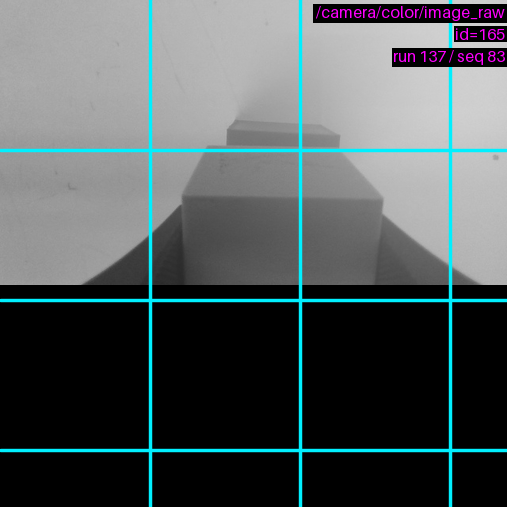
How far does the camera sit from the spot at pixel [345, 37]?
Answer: 19.6 cm from the camera.
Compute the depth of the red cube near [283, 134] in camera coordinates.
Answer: The red cube near [283, 134] sits about 17.4 cm away.
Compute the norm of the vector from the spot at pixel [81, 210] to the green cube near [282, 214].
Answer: Somewhere around 16.6 cm.
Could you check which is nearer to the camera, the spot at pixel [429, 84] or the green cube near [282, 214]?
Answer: The green cube near [282, 214], it seems.
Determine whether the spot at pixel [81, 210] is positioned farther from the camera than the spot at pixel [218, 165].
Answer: yes
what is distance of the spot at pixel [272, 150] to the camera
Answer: It's about 14.4 cm away.
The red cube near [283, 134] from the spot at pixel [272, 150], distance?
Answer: Approximately 3.1 cm.
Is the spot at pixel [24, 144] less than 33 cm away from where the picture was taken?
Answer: yes
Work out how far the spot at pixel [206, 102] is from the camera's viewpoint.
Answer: 20.3 cm or so.
